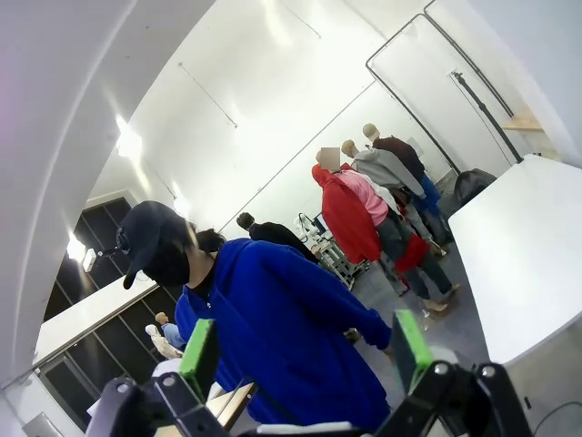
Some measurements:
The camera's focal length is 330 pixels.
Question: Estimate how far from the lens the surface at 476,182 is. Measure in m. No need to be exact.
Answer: 2.07 metres.

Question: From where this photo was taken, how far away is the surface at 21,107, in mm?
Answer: 1038 millimetres.

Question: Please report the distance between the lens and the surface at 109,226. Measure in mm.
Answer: 5942 millimetres.

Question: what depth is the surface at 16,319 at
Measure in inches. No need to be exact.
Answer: 86 inches.

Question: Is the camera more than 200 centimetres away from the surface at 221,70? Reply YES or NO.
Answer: YES.

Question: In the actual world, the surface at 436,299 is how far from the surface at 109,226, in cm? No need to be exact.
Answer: 602 centimetres.

